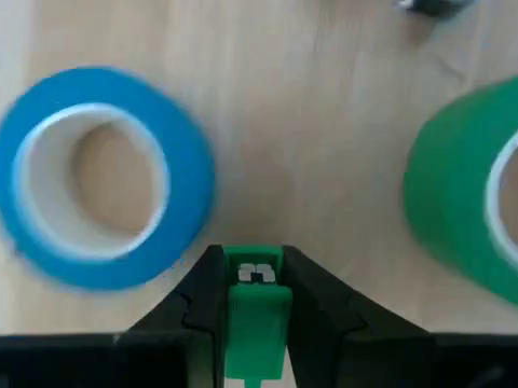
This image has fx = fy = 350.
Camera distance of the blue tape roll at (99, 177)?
About 12.0cm
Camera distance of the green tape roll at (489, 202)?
About 8.2cm
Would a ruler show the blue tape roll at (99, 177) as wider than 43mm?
Yep
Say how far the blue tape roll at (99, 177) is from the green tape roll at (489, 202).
About 11.2cm
